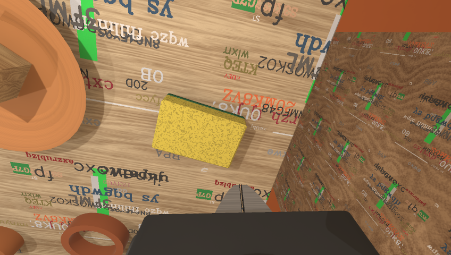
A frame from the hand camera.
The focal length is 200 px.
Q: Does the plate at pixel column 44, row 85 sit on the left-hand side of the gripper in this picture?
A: Yes.
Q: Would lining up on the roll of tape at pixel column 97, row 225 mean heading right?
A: No.
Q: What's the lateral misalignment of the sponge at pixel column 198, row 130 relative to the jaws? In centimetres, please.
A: Left 4.6 cm.
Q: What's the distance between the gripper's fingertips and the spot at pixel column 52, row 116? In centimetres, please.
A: ~24.8 cm.
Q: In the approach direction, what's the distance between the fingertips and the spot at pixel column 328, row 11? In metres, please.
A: ~0.099 m.
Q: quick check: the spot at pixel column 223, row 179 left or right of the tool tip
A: Left.
